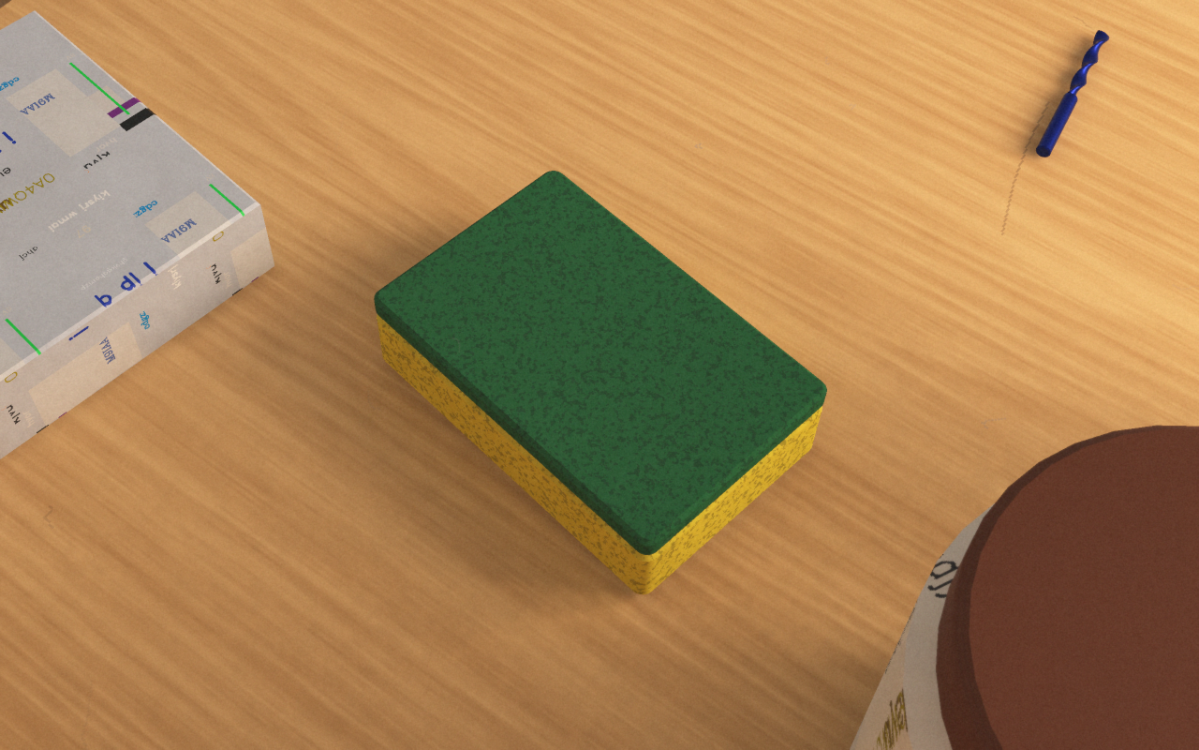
Could you work out the distance between the sponge near [599, 377] and point [672, 355], in centimetres? Number only.
1.7
Estimate how far from the lens the sponge near [599, 377] is. In centimetres, please. Number only.
33.9
Point [629, 230] is how far from the camera, in centimetres? Number only.
36.3
please estimate depth for point [26, 335]
In centimetres, please. Number only.
34.2
More than 60 centimeters between the camera and point [672, 355]?
No
what is distance of point [1136, 423] to the camera
In centimetres, please. Number only.
36.7
please estimate depth for point [668, 483]
In centimetres, please. Number only.
32.5
Can you tell how far point [719, 462] is from the camera, in centimetres? Number only.
32.8
